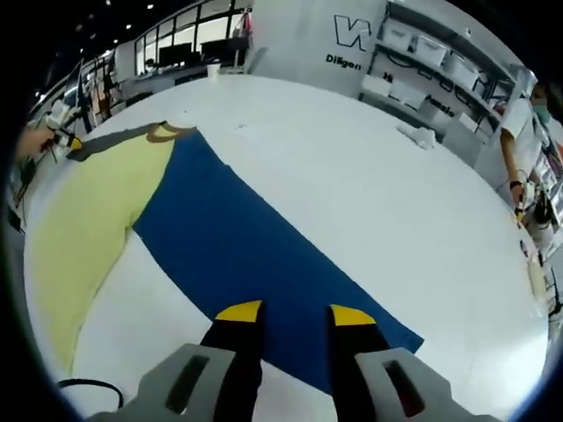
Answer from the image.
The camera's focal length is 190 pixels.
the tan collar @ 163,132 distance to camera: 0.283 m
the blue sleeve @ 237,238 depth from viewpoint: 0.168 m
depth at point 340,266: 0.167 m
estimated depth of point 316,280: 0.154 m
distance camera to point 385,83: 1.240 m
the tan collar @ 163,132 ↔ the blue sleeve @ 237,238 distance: 0.313 m
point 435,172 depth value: 0.348 m
